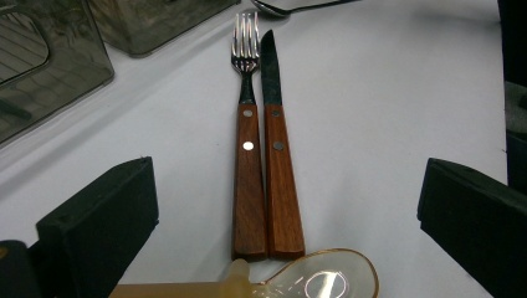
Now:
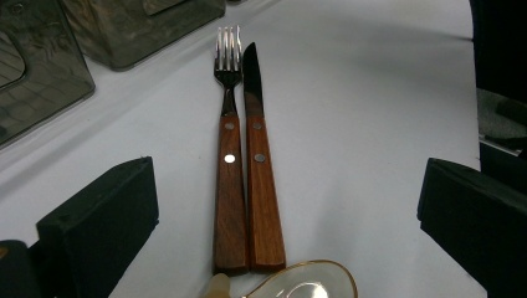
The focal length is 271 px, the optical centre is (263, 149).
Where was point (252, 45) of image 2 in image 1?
[270, 32]
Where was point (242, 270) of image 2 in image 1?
[261, 256]
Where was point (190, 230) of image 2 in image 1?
[209, 216]
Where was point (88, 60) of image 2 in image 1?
[108, 46]
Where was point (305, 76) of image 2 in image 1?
[323, 64]
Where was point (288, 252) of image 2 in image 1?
[307, 240]
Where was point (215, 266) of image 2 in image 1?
[234, 252]
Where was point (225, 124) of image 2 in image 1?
[243, 112]
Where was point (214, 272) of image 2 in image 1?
[233, 257]
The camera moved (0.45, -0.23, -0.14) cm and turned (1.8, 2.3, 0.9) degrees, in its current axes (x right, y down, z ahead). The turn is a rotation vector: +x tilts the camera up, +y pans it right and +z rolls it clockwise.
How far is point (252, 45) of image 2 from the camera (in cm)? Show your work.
In image 1: (270, 32)
Lens distortion: small
Without the rotation = (270, 32) rotated by (-1.8, -2.3, -0.9) degrees = (257, 42)
Shift in x = 257 - 252 = 5 px, too small to triangulate
Depth ≈ 25.2 cm
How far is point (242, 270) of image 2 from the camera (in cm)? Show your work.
In image 1: (261, 256)
Lens distortion: small
Without the rotation = (261, 256) rotated by (-1.8, -2.3, -0.9) degrees = (252, 266)
Shift in x = 252 - 242 = 10 px
Pixels from centre = 252 - 263 = -11 px
Depth = (focal length × move right - pixels from centre × move ahead) / shift = (271 × 0.45 - (-11) × (-0.14)) / 10 = (121.95 - 1.54) / 10 = 120.41 / 10 = 12.0 cm
